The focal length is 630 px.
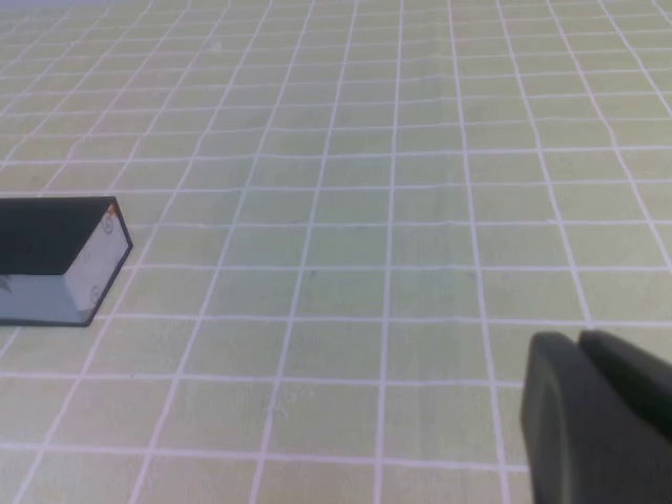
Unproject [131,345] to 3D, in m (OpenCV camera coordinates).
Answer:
(-0.097, 0.043, 0.315)

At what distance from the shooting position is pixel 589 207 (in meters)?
0.371

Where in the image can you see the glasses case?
[64,257]

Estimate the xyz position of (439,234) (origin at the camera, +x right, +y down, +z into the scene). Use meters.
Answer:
(0.065, -0.014, 0.363)

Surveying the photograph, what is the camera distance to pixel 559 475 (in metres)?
0.066

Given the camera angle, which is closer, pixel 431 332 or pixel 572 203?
pixel 431 332

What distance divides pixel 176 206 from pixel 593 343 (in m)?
0.335

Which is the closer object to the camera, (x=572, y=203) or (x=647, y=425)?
(x=647, y=425)

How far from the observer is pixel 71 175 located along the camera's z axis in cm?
44.6

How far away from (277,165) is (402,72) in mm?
165

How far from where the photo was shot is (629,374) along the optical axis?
96mm

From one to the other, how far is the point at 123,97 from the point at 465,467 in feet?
1.418

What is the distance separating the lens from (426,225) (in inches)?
14.58

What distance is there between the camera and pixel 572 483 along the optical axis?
6.5cm

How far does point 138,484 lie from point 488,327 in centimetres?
17.2

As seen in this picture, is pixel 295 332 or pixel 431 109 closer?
pixel 295 332

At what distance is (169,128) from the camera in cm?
49.1

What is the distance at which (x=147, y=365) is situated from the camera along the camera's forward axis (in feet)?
0.998
